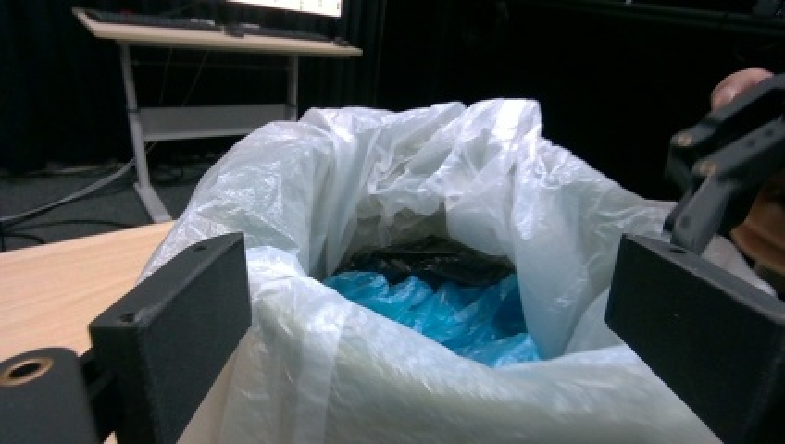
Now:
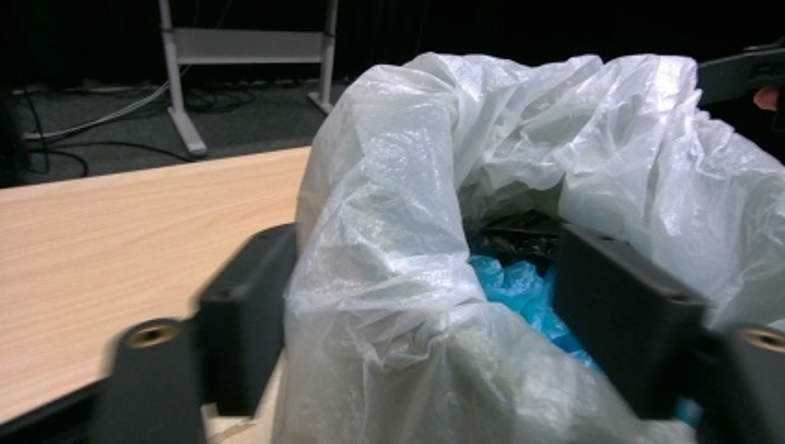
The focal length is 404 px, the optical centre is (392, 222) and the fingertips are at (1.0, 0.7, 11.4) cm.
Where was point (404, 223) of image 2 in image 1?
[243, 227]
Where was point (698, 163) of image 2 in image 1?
[542, 180]
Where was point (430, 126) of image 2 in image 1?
[285, 159]
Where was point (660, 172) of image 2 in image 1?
[514, 190]
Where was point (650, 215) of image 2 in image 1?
[510, 225]
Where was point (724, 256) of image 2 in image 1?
[569, 253]
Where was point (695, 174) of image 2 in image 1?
[540, 188]
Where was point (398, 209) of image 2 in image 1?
[239, 217]
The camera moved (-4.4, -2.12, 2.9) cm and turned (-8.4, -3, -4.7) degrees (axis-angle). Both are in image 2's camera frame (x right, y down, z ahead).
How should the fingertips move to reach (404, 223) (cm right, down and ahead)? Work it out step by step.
Same point in image 1: (243, 227)
Lens distortion: small
Without the rotation = (243, 227) rotated by (8.4, 3, 4.7) degrees = (268, 157)
Parallax in x = 268 − 404 = -136 px
Pixels from centre = 268 − 392 = -124 px
Depth = (focal length × move right − pixels from centre × move ahead) ÷ parallax = (404 × (-4.4) − (-124) × 2.9) ÷ (-136) = (-1777.6 − (-359.6)) ÷ (-136) = -1418 ÷ (-136) = 10.4 cm
Right of the camera = (x − centre x) × depth ÷ focal length = (404 − 392) × 10.4 ÷ 404 = 0.3 cm
Down from the camera = (y − centre y) × depth ÷ focal length = (223 − 222) × 10.4 ÷ 404 = 0.0 cm
Offset = (right, down, depth) − fingertips = (0.3, 0.0, 10.4) − (1.0, 0.7, 11.4) = (-0.7, -0.7, -1.0) cm
Would closing now pinch that exact spot? yes
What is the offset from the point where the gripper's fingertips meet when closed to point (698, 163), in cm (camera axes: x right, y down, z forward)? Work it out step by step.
Same point in image 1: (542, 180)
Lens distortion: small
Without the rotation = (542, 180) rotated by (8.4, 3, 4.7) degrees = (576, 131)
Parallax in x = 576 − 698 = -122 px
Pixels from centre = 576 − 392 = 184 px
Depth = (focal length × move right − pixels from centre × move ahead) ÷ parallax = (404 × (-4.4) − 184 × 2.9) ÷ (-122) = (-1777.6 − 533.6) ÷ (-122) = -2311.2 ÷ (-122) = 18.9 cm
Right of the camera ≈ 14.5 cm
Down from the camera ≈ -2.8 cm
Offset = (right, down, depth) − fingertips = (14.5, -2.8, 18.9) − (1.0, 0.7, 11.4) = (13.5, -3.5, 7.5) cm
Would closing now pinch that exact spot? no
